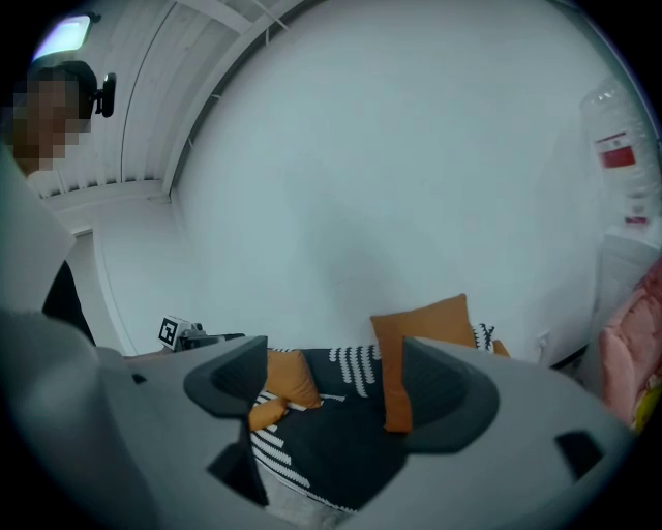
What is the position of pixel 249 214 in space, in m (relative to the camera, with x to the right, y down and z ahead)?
(-0.490, -0.289, 0.842)

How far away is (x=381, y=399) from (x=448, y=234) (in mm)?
808

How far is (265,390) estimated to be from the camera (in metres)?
0.96

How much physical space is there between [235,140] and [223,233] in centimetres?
65.4

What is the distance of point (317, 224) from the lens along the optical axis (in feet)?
2.20

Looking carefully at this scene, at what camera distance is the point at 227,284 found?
3.857ft

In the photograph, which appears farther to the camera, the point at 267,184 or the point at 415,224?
the point at 267,184

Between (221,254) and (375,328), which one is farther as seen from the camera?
(221,254)

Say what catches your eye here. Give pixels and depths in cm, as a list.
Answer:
- pillow [429,316]: 50.6 cm

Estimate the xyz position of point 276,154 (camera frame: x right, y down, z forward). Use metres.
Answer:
(-0.278, -0.542, 0.663)

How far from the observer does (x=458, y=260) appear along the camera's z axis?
469 mm

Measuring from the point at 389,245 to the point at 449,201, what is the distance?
0.27 metres

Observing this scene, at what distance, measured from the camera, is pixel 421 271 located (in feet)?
1.77

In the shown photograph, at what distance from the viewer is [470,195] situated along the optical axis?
1.299 feet

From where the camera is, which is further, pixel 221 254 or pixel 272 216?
pixel 221 254

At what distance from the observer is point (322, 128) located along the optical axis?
0.54 m

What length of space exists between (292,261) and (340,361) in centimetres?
59.4

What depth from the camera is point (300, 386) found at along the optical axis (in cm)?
75.5
